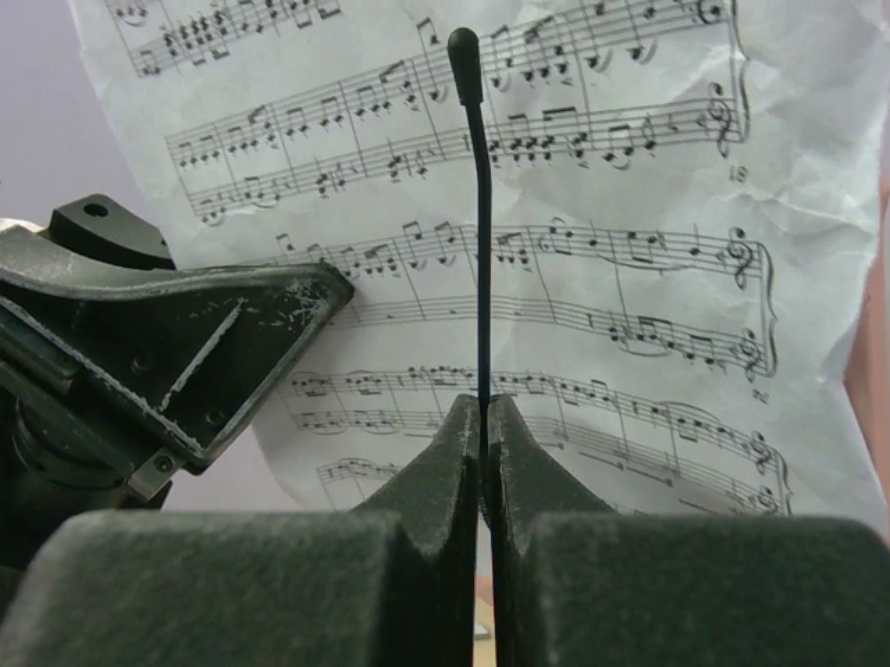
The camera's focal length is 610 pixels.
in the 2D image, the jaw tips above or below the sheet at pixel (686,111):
below
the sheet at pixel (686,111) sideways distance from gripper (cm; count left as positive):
-3.9
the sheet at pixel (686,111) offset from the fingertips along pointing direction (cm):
2.4
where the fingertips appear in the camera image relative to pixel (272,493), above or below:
above
